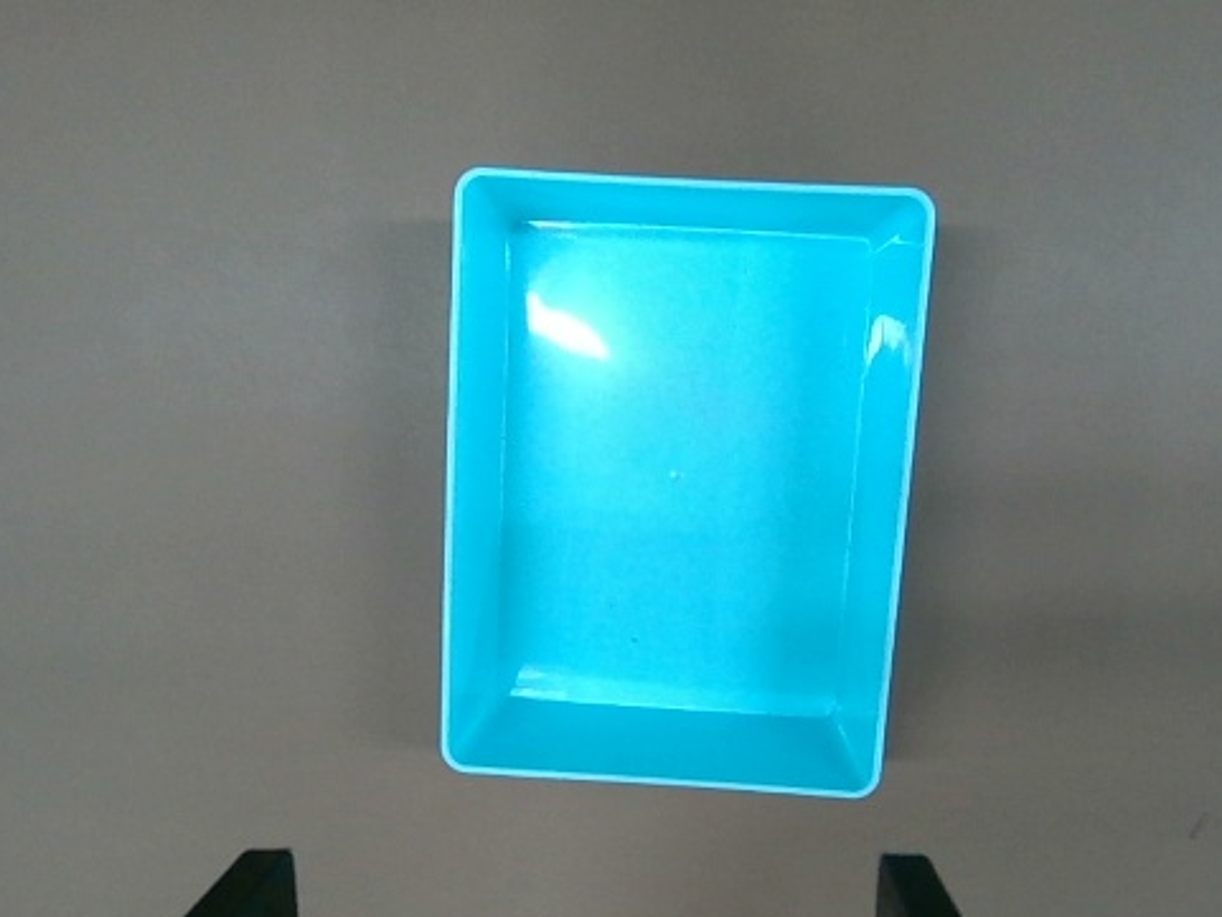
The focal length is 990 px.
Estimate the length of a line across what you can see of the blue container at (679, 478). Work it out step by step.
Real span ≈ 24.6 cm
Edges: (449, 473), (908, 495)
Apparent span = √((908 − 449)² + (495 − 473)²) = 460 px
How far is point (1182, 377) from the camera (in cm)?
59.4
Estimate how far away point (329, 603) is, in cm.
63.0
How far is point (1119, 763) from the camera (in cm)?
63.3
